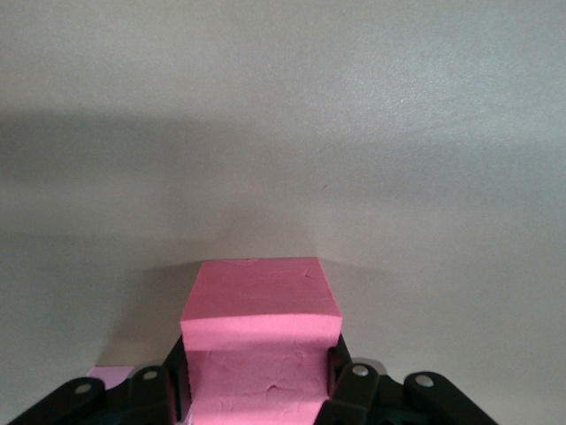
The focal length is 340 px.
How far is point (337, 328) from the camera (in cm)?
12.6
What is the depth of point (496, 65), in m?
0.159
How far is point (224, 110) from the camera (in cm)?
15.8
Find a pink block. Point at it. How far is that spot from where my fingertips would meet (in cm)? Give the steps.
Where the fingertips would meet: pixel (262, 338), depth ≈ 16.4 cm
Pink block: pixel (262, 319), depth ≈ 12.2 cm
Forward = object depth − fingertip depth = 12.2 − 16.4 = -4.2 cm
Right of the fingertips ≈ 0.3 cm
Down from the fingertips ≈ -2.2 cm
Distance = √(forward² + right² + down²) = √((-4.2)² + 0.3² + (-2.2)²) = 4.8 cm
